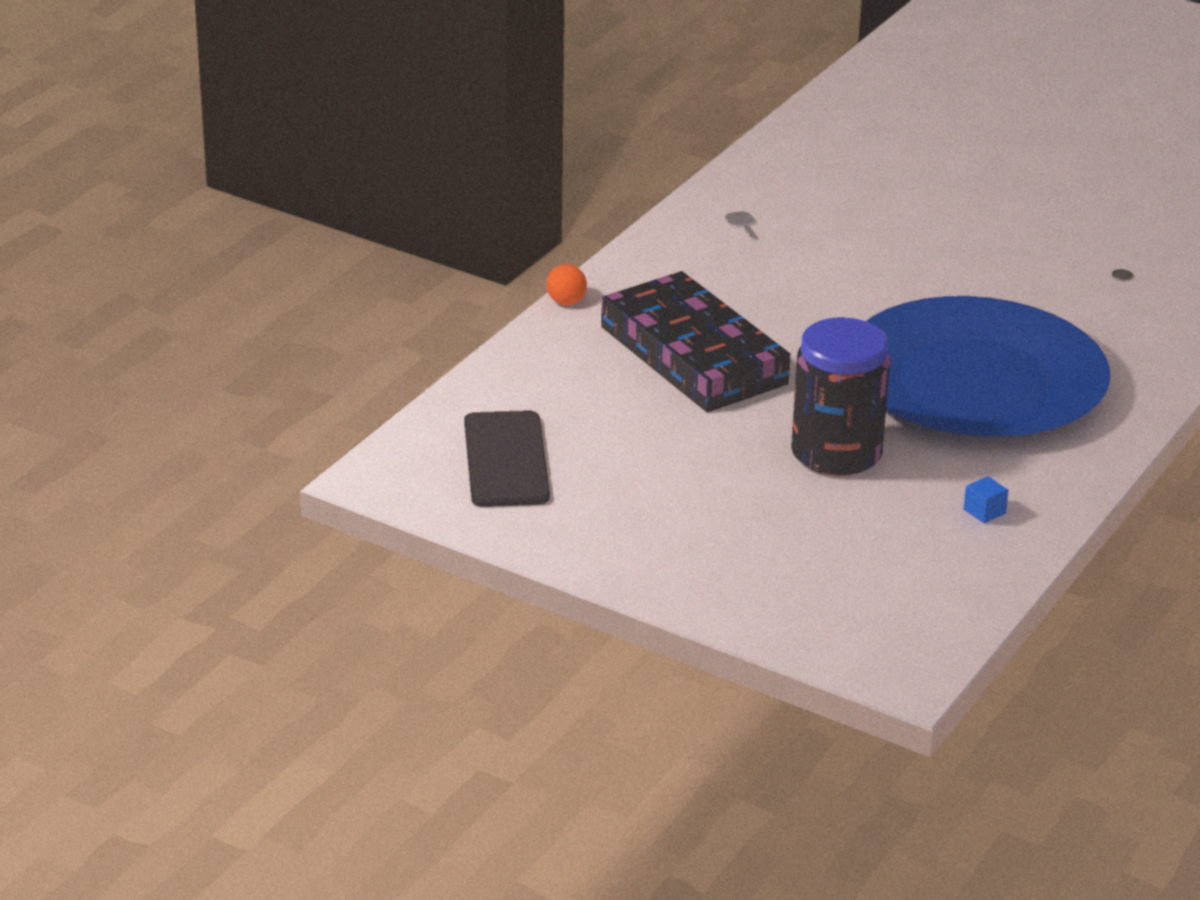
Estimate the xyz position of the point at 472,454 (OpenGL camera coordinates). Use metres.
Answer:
(-0.114, -0.004, -2.651)

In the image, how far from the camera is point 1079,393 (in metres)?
2.74

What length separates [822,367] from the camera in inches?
101.89

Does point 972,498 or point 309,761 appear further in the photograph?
point 309,761

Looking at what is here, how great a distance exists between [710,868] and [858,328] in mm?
749

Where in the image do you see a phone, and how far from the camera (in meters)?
[506,458], 2.647 meters

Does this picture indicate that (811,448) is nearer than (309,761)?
Yes

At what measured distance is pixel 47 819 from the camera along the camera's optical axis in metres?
3.17

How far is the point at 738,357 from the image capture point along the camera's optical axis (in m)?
2.74

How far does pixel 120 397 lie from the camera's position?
3.86 m

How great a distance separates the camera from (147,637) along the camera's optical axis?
11.268 feet

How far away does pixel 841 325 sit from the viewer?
262.6 centimetres

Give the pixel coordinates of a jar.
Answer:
(840, 396)

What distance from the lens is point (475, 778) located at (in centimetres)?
323.5

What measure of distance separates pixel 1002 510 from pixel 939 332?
0.30 m

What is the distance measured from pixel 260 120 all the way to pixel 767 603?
192.4 centimetres

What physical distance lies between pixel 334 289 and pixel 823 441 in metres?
1.59

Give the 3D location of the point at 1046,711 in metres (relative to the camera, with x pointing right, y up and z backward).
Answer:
(0.505, -0.296, -3.348)

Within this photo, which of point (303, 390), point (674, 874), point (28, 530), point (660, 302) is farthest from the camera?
point (303, 390)
